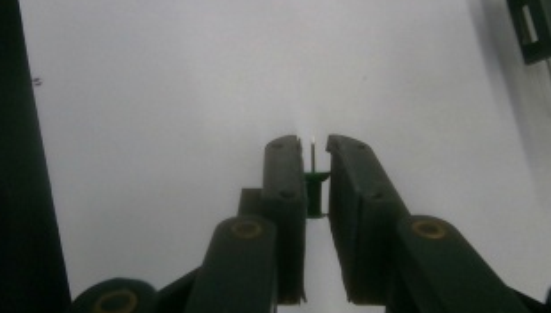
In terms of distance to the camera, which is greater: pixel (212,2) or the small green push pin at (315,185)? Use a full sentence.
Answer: Seen from the camera, of pixel (212,2) and the small green push pin at (315,185) the further one is pixel (212,2).
